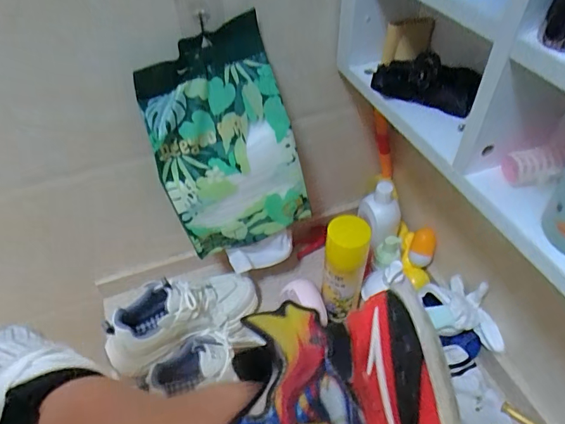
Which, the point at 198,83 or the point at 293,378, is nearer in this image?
the point at 293,378

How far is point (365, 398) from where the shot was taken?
0.504 ft

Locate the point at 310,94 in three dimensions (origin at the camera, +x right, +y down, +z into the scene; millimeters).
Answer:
(41, -176, 639)

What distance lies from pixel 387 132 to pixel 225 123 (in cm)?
30.0

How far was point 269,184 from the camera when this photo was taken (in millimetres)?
638

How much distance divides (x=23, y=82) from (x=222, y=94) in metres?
0.257

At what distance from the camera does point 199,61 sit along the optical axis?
53.0 centimetres

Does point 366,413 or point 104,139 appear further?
point 104,139

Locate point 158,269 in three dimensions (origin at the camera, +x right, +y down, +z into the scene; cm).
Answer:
(-23.8, 11.0, 80.7)

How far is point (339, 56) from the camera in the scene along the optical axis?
1.991 feet

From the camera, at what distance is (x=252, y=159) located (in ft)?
1.964

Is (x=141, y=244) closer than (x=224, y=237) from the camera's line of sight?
No

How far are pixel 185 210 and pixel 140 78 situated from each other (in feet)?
0.652

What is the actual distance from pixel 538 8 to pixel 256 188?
403mm

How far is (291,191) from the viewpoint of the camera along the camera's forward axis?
65.6cm

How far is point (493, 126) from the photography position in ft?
1.361

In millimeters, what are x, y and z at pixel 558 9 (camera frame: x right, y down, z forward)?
(200, -147, 314)

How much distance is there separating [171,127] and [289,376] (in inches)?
18.40

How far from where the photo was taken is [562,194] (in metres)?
0.363

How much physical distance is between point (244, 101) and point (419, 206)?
0.379 metres

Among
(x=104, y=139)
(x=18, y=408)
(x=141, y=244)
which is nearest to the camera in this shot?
(x=18, y=408)

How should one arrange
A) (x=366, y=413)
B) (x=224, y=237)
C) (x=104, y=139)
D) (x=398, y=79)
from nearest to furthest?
(x=366, y=413) < (x=398, y=79) < (x=104, y=139) < (x=224, y=237)

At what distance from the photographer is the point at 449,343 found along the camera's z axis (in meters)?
0.673
